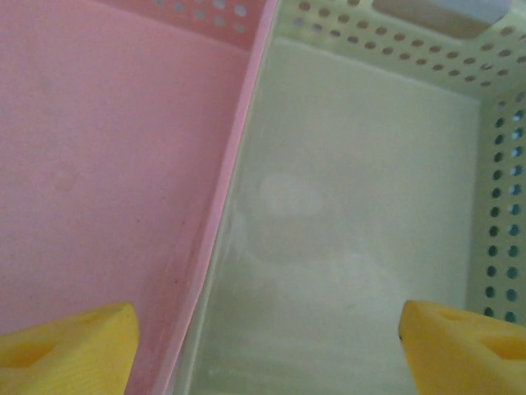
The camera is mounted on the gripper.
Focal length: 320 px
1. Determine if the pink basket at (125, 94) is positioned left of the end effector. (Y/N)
Y
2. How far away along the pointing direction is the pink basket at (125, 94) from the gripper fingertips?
About 16.7 cm
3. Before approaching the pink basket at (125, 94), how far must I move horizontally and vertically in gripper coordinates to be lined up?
10.1 cm to the left / 3.9 cm up
